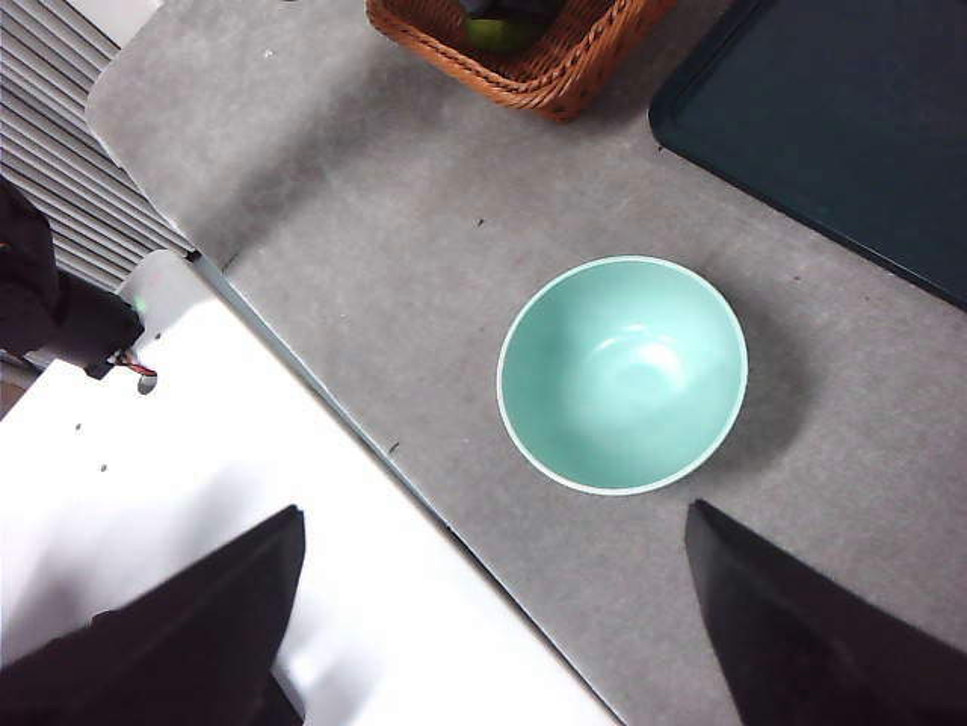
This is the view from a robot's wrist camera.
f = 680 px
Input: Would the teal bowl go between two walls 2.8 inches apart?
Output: nope
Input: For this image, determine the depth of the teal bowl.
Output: 14.7 inches
